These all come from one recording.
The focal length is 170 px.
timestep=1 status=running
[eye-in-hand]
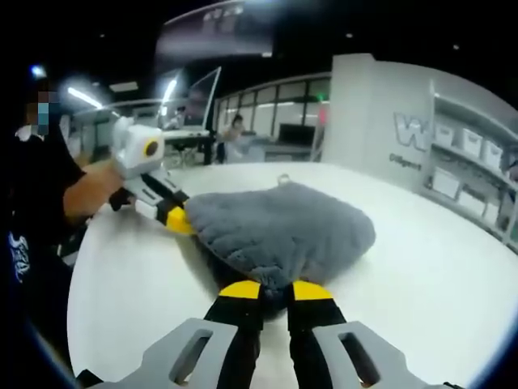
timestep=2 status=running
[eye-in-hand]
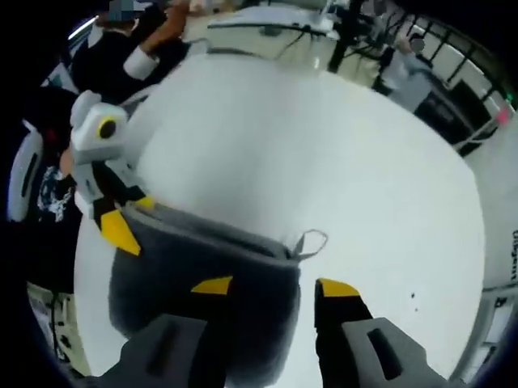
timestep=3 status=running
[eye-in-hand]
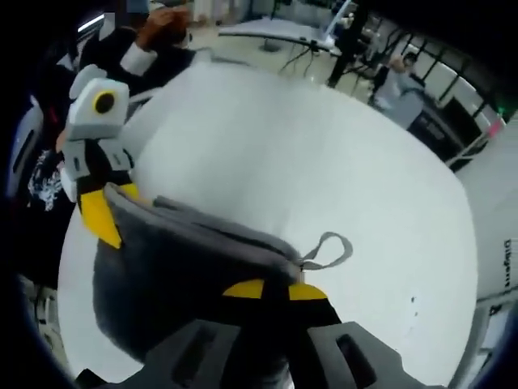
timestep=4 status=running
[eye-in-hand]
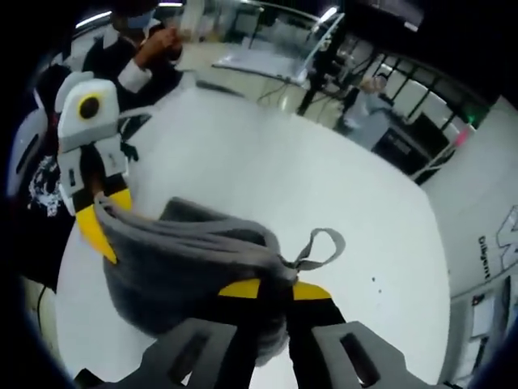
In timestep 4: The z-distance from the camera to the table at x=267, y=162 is 0.4 metres.
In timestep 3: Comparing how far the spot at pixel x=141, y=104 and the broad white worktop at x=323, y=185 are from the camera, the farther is the spot at pixel x=141, y=104.
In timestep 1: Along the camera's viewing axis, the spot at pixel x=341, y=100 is 2.3 metres out.
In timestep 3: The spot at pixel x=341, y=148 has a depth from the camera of 0.3 metres.
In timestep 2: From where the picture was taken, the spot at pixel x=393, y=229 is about 0.2 metres away.
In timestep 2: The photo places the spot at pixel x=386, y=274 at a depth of 0.2 metres.
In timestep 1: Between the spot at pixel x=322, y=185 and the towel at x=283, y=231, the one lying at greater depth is the spot at pixel x=322, y=185.
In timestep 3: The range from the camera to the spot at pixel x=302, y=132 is 0.3 metres.
